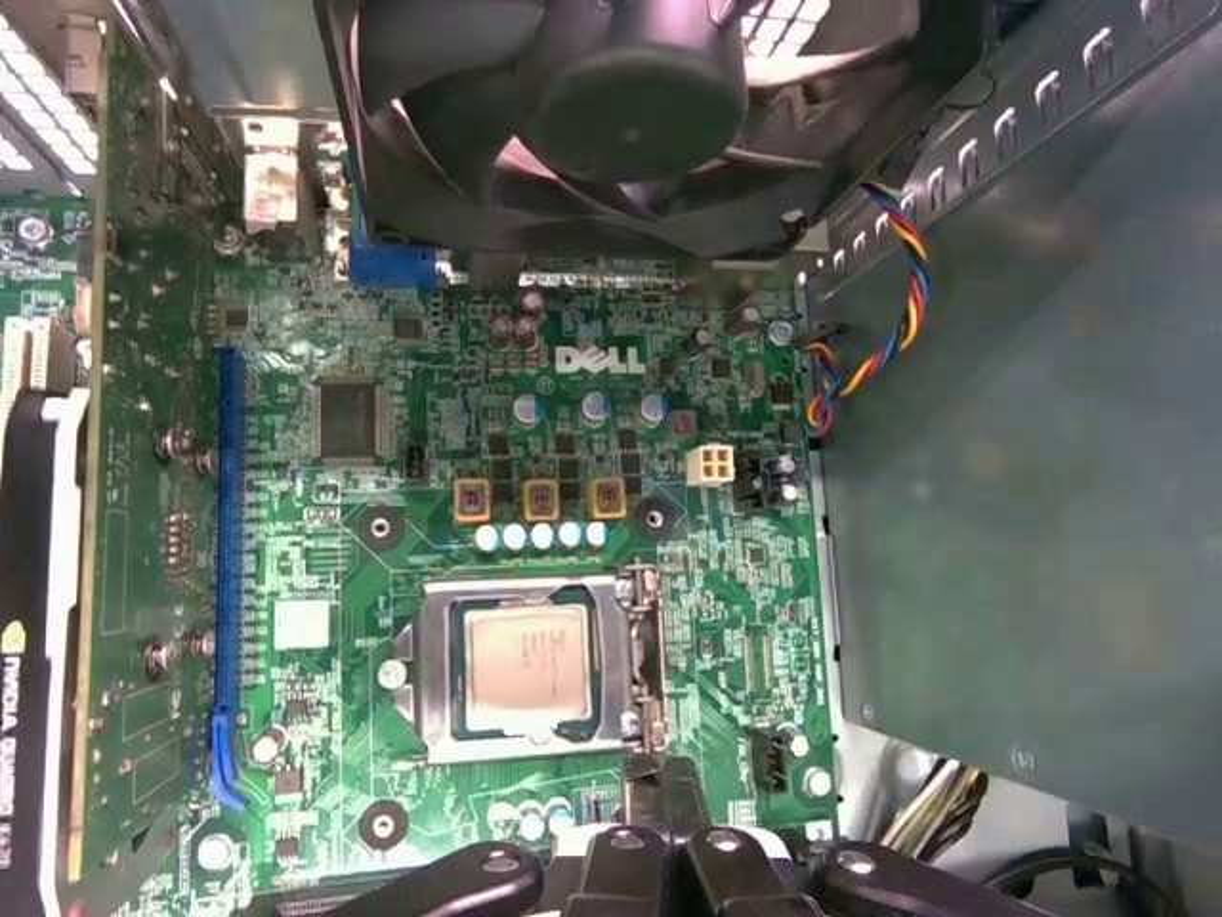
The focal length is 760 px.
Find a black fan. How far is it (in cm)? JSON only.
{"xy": [631, 94], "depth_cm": 11.5}
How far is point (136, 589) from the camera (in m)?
0.136
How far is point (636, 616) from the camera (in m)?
0.209
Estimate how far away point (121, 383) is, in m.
0.132
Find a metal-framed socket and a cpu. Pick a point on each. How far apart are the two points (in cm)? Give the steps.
Metal-framed socket: at (436, 736), depth ≈ 19.4 cm
Cpu: at (529, 667), depth ≈ 19.8 cm
Difference in the image plane ≈ 2.9 cm
Depth difference = 19.8 - 19.4 = 0.4 cm
Straight-line distance = √(difference in the image plane² + depth difference²) = √(2.9² + 0.4²) = 2.9 cm
